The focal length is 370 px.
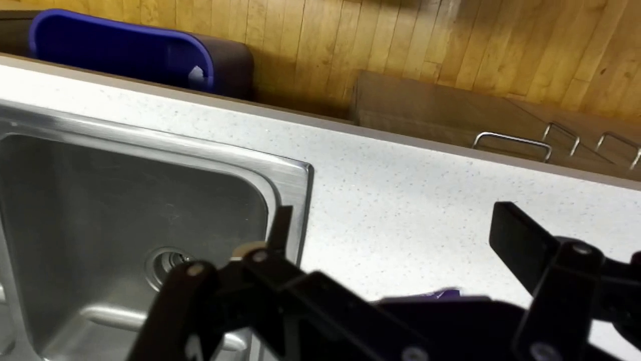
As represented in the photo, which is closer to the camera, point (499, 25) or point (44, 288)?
point (44, 288)

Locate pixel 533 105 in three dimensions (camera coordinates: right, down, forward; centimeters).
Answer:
(63.4, -21.6, 110.6)

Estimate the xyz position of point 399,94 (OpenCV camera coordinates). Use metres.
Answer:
(0.181, -0.196, 0.874)

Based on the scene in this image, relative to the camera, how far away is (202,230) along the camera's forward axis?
24.62 inches

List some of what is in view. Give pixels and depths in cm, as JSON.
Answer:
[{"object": "sink", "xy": [288, 186], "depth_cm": 42.6}]

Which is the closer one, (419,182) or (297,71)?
(419,182)

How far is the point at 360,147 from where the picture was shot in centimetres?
40.2

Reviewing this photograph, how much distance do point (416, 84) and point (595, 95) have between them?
0.569 metres

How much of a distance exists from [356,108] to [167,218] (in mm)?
380

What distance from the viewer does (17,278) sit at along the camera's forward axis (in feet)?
1.765

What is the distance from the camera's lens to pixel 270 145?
411 mm

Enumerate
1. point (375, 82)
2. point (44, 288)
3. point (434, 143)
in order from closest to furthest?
point (434, 143)
point (44, 288)
point (375, 82)

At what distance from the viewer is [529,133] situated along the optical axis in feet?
2.320

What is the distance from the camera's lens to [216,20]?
116.4 cm

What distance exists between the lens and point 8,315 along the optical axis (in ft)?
1.857

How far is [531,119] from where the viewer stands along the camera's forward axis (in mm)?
863

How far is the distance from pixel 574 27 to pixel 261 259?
1.308m

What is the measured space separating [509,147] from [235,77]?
2.330ft
